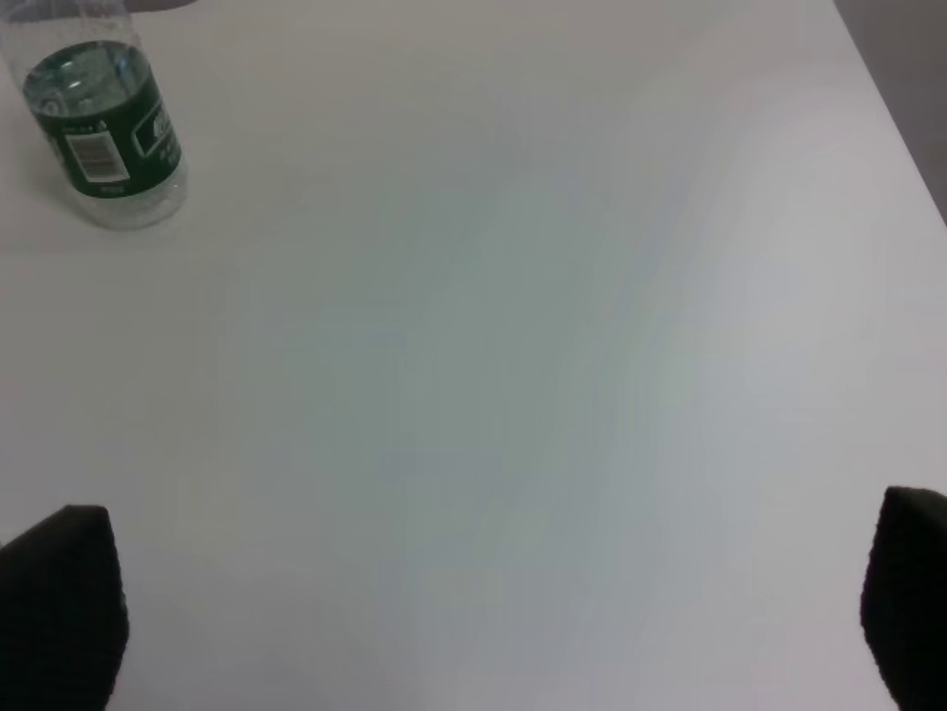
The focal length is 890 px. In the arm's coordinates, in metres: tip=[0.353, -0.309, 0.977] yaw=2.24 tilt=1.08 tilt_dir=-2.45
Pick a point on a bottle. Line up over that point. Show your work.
Bottle: pixel (80, 70)
Going straight down, the gripper lands: below the picture
Gap right in the picture ≈ -0.176 m
Gap up in the picture ≈ 0.292 m
Picture right, in the arm's axes = (cos(yaw), sin(yaw)) = (cos(2.24), sin(2.24)) = (-0.620, 0.784)
Picture up, in the arm's axes = (-sin(yaw), cos(yaw)) = (-0.784, -0.620)
Move = gap right * picture right + gap up * picture up = -0.176 * (-0.620, 0.784) + 0.292 * (-0.784, -0.620) = (-0.120, -0.319) m
New position = tip + move = (0.353, -0.309) + (-0.120, -0.319) = (0.233, -0.628) m
Distance to move = sqrt((-0.120)^2 + (-0.319)^2) = 0.341 m
Lined up already (within 0.02 m)? 0.341 >= 0.02, so no
